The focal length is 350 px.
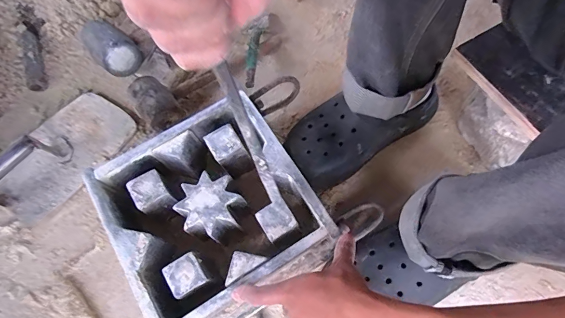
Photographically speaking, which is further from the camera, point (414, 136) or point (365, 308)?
point (414, 136)

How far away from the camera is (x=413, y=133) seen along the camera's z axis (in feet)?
1.859

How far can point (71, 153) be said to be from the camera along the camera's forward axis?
0.615m

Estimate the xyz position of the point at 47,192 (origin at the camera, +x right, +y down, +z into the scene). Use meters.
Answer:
(-0.369, 0.054, 0.588)

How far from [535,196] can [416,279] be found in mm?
271

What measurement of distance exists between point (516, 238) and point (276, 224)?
24.8 cm

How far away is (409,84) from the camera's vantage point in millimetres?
425

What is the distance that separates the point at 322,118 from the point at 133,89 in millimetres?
309

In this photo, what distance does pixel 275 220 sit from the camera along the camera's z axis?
406mm

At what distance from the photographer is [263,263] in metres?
0.390

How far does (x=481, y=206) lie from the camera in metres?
0.217

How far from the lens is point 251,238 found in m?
0.487

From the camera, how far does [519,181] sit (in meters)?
0.177

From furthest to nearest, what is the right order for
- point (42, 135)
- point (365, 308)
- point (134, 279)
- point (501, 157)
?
point (42, 135), point (501, 157), point (134, 279), point (365, 308)

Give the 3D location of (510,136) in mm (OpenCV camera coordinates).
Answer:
(321, -31, 465)

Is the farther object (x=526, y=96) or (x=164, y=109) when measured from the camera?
(x=164, y=109)

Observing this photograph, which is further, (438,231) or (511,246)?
(438,231)

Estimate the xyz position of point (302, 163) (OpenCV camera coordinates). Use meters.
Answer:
(0.030, 0.007, 0.498)

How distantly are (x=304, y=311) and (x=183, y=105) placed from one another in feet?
1.432

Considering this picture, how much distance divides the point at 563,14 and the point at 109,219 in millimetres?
525

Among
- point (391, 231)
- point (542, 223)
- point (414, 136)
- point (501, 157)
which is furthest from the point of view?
point (414, 136)

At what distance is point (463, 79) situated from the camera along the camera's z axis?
0.599 m

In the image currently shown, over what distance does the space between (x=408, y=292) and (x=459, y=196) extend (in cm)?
21.9
